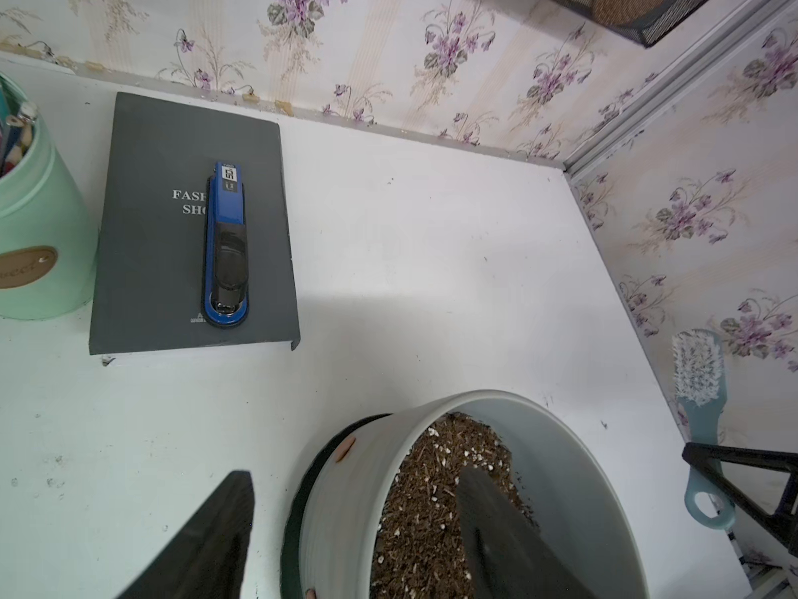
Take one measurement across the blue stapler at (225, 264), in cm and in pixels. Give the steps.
Physical span: about 14.9 cm
Edges: (225, 326), (227, 164)
Span in the image = sqrt((227 - 225)^2 + (326 - 164)^2) = 162 px
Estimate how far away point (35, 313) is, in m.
0.28
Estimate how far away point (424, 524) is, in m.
0.25
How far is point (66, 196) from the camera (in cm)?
23.6
